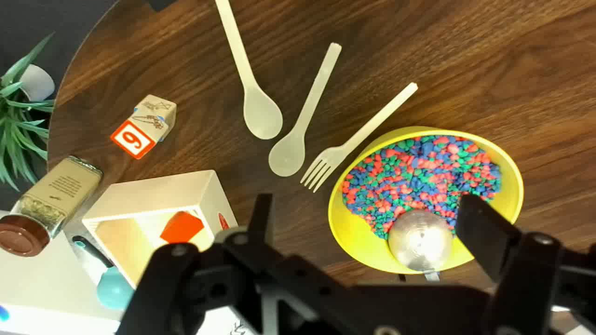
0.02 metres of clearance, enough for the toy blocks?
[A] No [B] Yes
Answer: [A]
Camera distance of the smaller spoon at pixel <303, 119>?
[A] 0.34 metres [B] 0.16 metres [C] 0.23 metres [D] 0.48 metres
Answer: [A]
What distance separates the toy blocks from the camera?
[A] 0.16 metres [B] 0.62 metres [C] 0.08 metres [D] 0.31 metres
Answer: [D]
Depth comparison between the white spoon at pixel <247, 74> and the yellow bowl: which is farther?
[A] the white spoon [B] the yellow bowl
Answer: [B]
